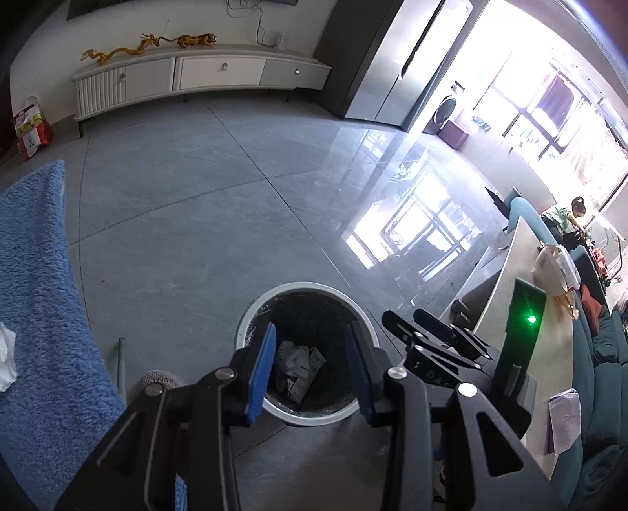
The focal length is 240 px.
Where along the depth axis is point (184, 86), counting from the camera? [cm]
98.6 cm
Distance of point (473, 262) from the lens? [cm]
118.7 cm
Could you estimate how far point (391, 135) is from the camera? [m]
1.846 m
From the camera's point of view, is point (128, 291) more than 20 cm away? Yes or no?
yes
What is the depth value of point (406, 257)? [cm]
96.8 cm
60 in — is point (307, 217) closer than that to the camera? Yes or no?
yes
